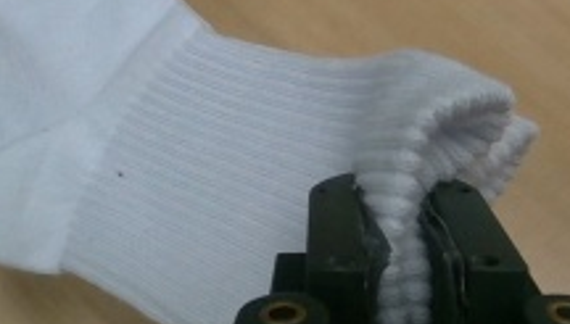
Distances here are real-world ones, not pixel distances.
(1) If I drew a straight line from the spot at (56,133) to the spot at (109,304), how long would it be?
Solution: approx. 54 mm
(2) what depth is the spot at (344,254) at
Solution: approx. 79 mm
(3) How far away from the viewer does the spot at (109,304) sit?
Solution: approx. 177 mm
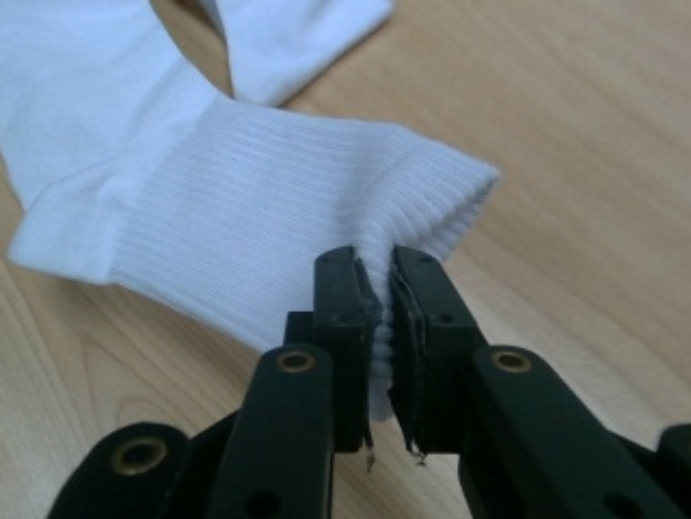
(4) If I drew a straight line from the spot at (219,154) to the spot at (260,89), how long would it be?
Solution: approx. 58 mm
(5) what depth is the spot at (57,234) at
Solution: approx. 148 mm
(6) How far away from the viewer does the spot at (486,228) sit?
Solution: approx. 175 mm
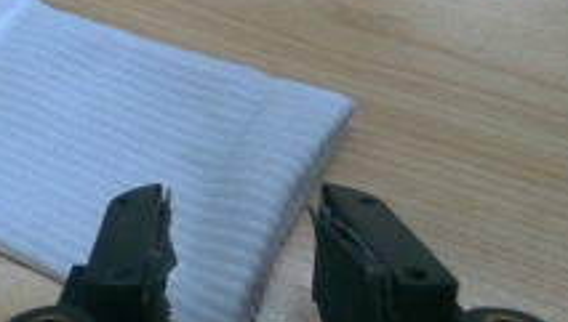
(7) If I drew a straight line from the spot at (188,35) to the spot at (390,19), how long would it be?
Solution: approx. 58 mm
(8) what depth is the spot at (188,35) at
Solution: approx. 170 mm
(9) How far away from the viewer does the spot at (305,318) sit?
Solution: approx. 132 mm
